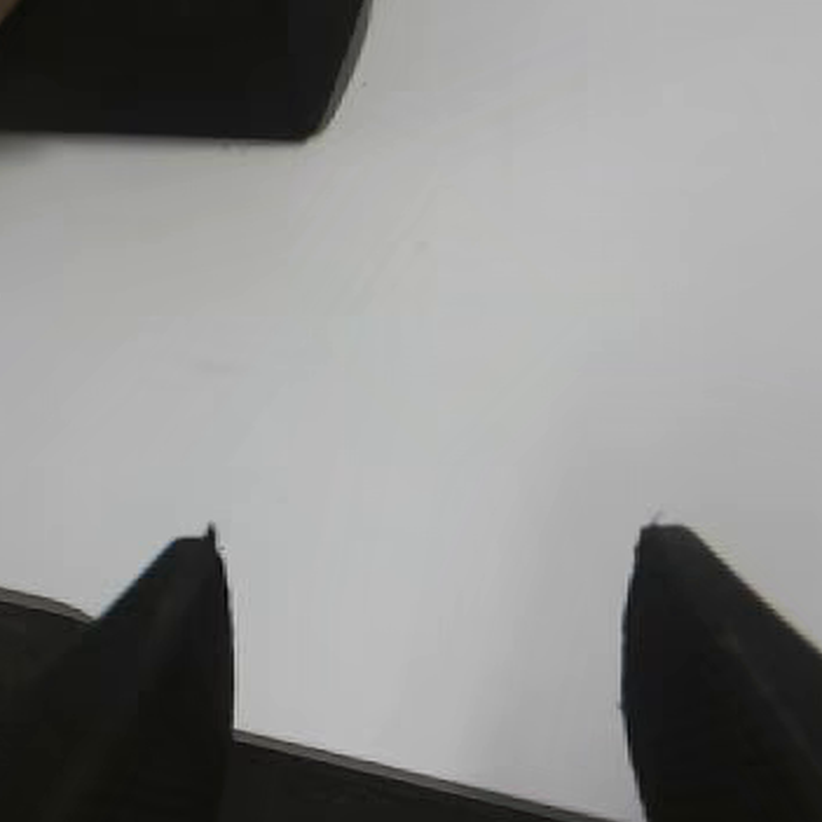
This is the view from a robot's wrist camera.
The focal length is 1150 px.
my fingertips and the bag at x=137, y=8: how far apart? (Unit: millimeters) approximately 312 mm
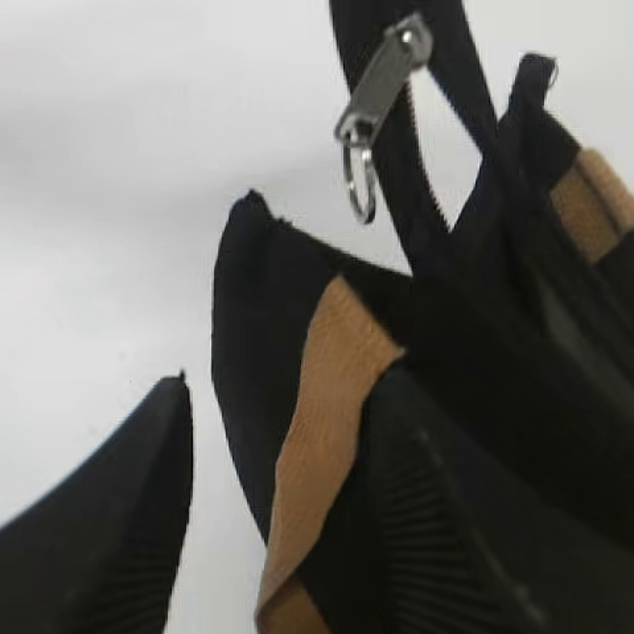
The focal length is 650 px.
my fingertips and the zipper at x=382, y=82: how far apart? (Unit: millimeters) approximately 79 mm
